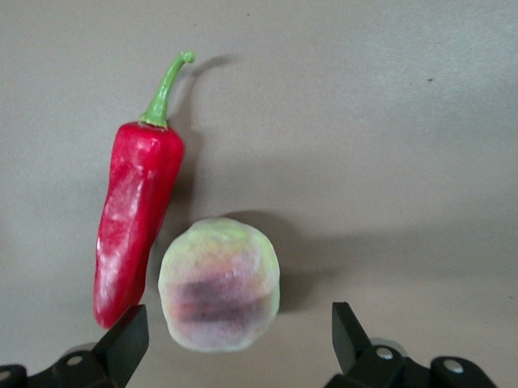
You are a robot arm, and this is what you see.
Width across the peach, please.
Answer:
Approx. 66 millimeters.
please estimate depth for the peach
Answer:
Approx. 158 millimeters.
